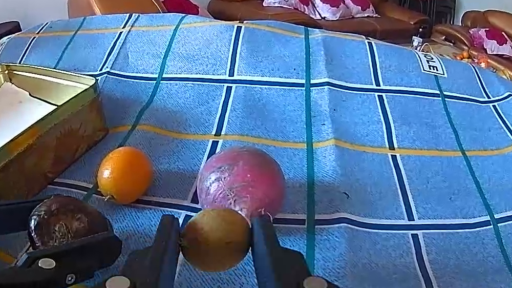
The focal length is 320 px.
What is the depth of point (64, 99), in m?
0.30
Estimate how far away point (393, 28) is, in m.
2.31
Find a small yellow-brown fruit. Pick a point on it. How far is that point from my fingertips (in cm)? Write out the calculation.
Where the fingertips would meet: pixel (215, 229), depth ≈ 12.9 cm
Small yellow-brown fruit: pixel (215, 239), depth ≈ 11.2 cm
Forward = object depth − fingertip depth = 11.2 − 12.9 = -1.7 cm
Right of the fingertips ≈ 0.0 cm
Down from the fingertips ≈ -0.1 cm
Total distance = √(forward² + right² + down²) = √((-1.7)² + 0.0² + (-0.1)²) = 1.7 cm
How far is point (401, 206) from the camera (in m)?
0.19
